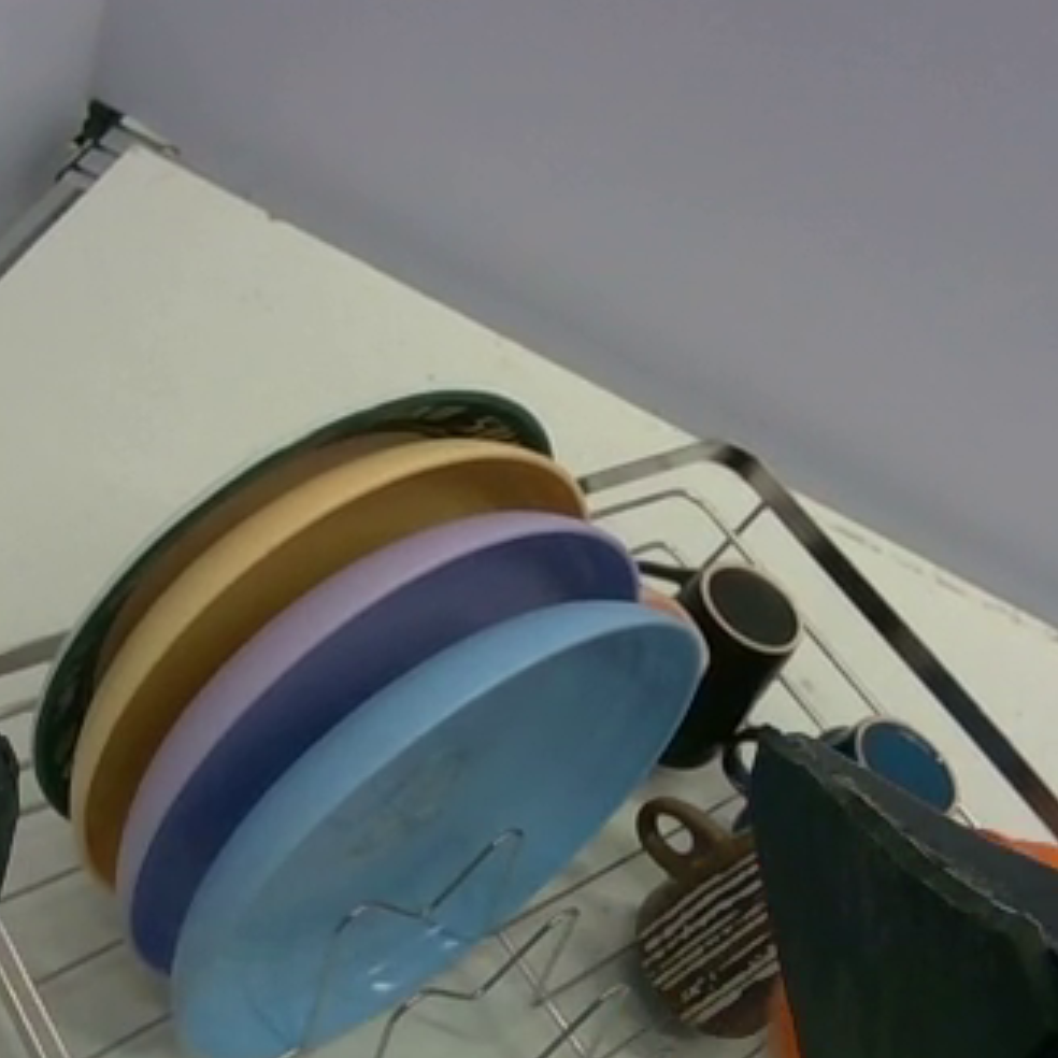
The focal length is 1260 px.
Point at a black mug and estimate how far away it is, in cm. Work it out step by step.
Position in the image: (746, 617)
Edges: (727, 739), (744, 566)
Size in pixels = sqrt((744 - 727)^2 + (739 - 566)^2) = 174 px
True size ≈ 7.5 cm
Depth = focal length * true size / size in pixels = 1260 * 7.5 / 174 = 54.3 cm
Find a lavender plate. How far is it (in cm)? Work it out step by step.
Position in the image: (408, 601)
Edges: (118, 876), (564, 520)
Size in pixels = sqrt((564 - 118)^2 + (876 - 520)^2) = 571 px
True size ≈ 15.6 cm
Depth = focal length * true size / size in pixels = 1260 * 15.6 / 571 = 34.4 cm
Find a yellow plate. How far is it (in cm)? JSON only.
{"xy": [408, 488], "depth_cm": 33.9}
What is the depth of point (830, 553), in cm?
57.0
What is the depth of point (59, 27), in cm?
66.3
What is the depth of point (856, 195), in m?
0.676
